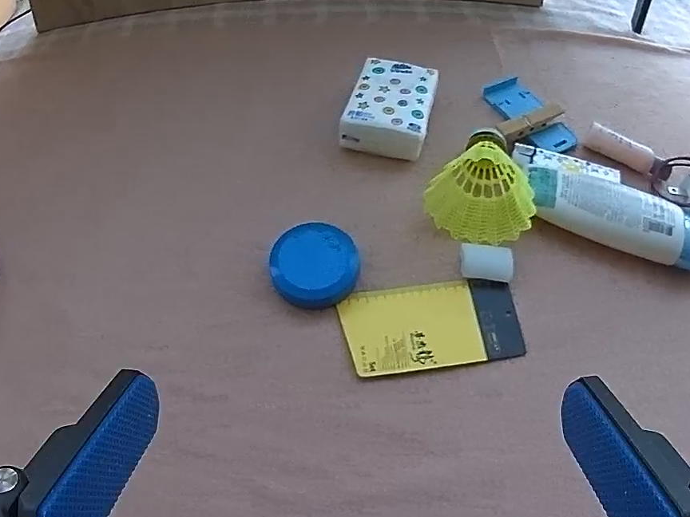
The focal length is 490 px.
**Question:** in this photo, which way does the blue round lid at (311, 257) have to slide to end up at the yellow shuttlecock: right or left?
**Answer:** right

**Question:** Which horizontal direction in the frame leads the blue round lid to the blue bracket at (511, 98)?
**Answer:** right

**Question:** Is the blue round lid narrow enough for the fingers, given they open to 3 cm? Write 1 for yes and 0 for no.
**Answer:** 0

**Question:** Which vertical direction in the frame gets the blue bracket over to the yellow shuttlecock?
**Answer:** down

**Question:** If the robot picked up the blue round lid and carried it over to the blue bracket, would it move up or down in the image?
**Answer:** up

